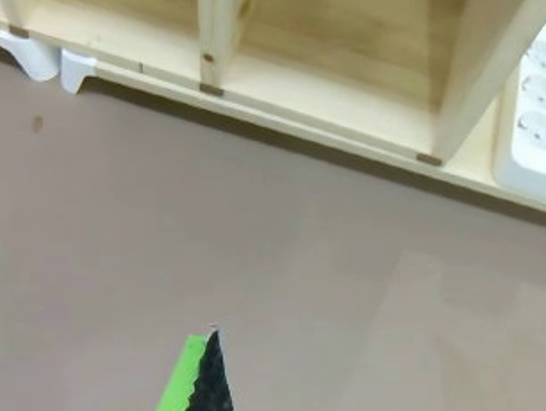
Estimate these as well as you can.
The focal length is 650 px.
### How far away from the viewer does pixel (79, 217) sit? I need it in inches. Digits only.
21.3

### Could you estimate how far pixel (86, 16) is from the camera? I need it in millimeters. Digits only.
538

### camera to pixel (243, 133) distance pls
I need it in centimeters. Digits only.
58.2

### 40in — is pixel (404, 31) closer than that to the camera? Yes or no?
Yes

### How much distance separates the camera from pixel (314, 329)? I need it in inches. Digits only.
20.4

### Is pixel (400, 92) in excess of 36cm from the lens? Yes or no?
Yes

